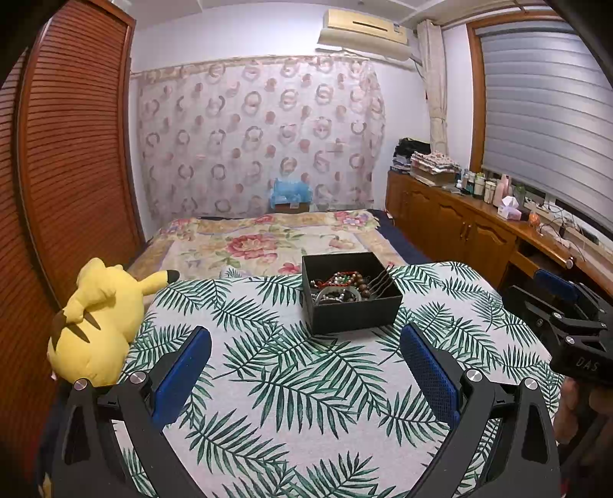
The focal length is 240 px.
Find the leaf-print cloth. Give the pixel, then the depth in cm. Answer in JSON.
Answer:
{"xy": [291, 383], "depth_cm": 25.3}

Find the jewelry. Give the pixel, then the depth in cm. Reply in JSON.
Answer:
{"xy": [341, 287], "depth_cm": 36.6}

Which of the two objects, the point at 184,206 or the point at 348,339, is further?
the point at 184,206

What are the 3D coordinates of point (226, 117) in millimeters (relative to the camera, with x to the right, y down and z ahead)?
(-693, -1240, 1690)

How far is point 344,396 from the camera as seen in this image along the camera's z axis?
23.8 centimetres

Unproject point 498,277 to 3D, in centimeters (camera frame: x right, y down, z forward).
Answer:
(110.7, 9.9, 102.5)

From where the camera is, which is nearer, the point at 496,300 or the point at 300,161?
the point at 496,300

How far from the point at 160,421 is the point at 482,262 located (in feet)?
5.161

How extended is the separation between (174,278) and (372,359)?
68.3cm

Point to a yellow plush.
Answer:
[95, 325]

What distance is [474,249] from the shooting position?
47.84 inches

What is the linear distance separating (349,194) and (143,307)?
200.8 cm

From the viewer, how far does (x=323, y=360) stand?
0.285m

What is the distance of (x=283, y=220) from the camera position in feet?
4.776

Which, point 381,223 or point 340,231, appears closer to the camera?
point 340,231

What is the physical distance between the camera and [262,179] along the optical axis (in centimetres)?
203.9

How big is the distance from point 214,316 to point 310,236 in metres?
0.978

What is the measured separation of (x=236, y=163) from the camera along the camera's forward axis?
191.1 centimetres

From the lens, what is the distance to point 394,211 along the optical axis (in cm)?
218.3

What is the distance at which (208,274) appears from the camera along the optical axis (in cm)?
93.3
